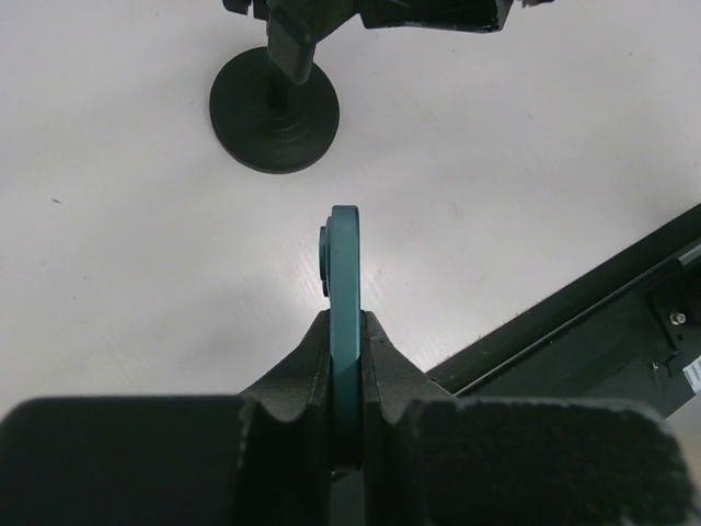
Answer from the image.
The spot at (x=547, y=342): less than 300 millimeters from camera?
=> no
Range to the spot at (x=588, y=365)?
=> 419 millimeters
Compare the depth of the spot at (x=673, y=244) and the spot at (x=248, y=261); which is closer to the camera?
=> the spot at (x=248, y=261)
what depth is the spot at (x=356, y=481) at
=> 364 millimeters
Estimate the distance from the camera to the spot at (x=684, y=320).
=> 441 millimeters
